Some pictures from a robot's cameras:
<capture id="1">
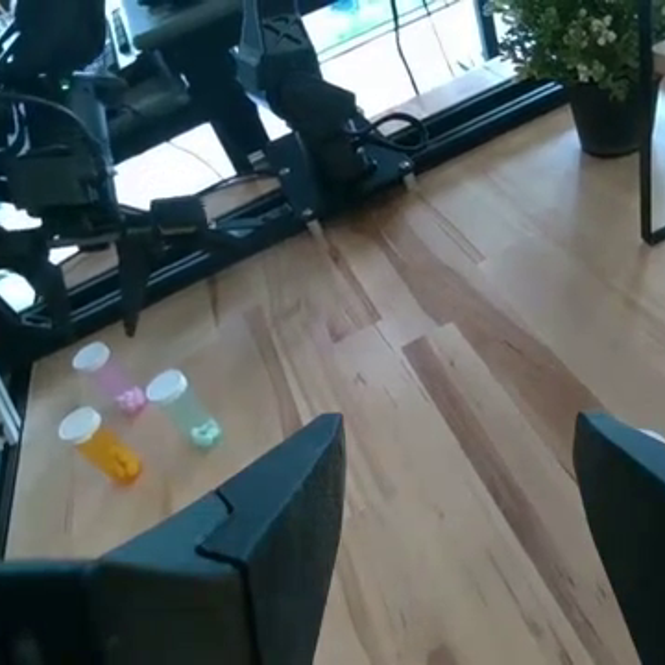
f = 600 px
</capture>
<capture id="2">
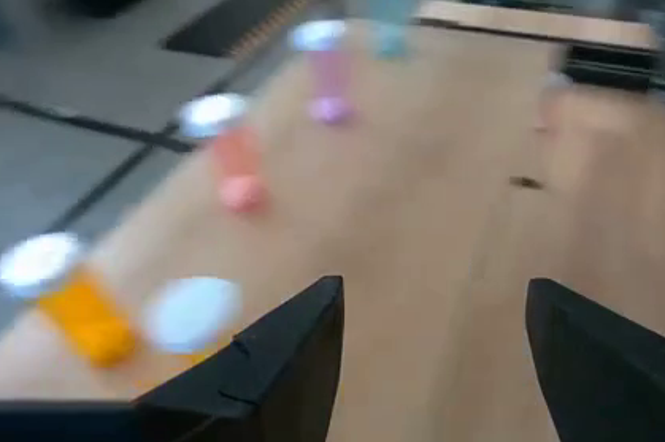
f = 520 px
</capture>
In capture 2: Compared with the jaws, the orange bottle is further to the left in the image.
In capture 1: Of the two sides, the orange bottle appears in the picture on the left.
